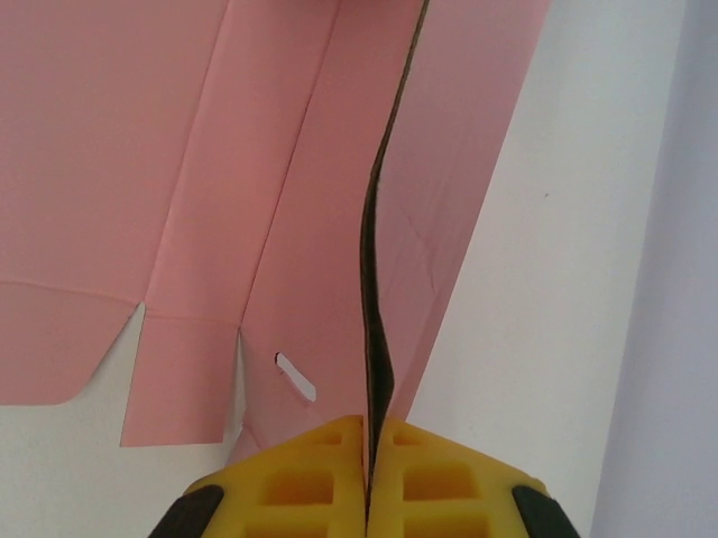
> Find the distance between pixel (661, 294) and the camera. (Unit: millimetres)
409mm.
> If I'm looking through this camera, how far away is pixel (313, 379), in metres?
0.151m.
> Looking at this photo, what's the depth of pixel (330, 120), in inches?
6.2in.
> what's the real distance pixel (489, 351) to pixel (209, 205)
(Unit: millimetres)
192mm.
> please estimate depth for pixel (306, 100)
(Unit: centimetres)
16.6cm.
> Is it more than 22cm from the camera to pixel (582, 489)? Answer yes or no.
Yes.
